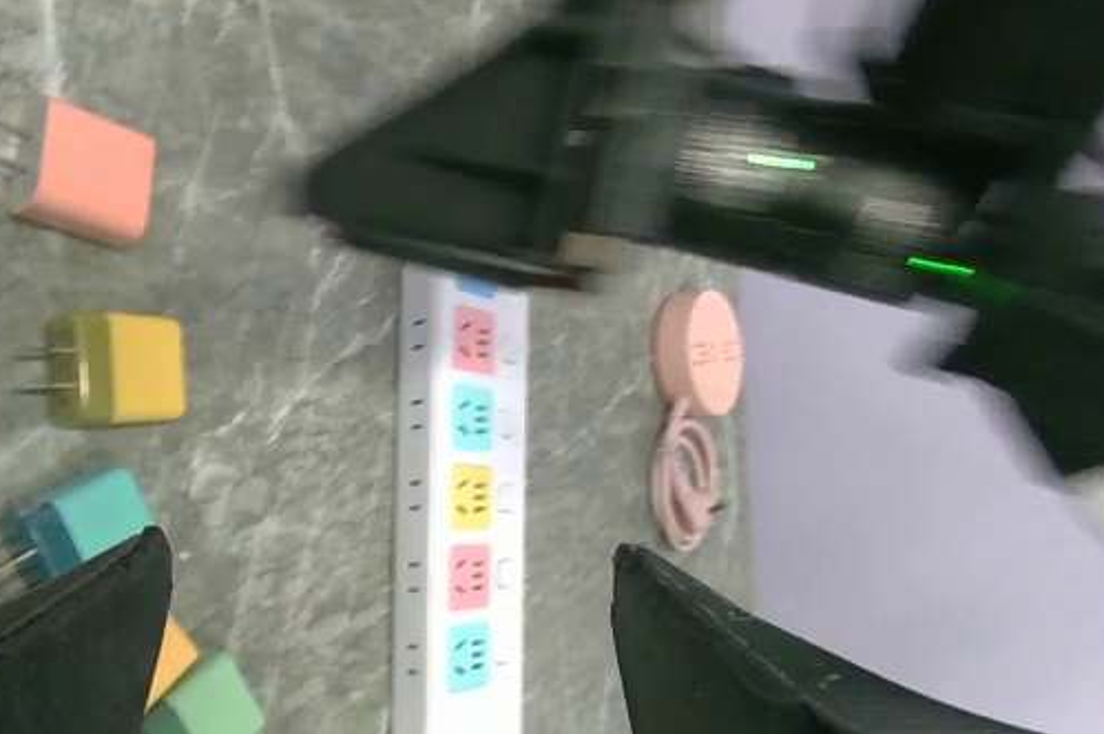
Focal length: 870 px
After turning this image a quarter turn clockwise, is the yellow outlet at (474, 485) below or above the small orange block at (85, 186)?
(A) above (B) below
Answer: (B)
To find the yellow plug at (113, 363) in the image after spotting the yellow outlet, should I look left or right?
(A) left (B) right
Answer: (A)
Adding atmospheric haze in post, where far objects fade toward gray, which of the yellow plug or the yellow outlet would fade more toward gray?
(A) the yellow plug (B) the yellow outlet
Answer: (B)
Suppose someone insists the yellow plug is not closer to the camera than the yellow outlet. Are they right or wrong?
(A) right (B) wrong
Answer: (B)
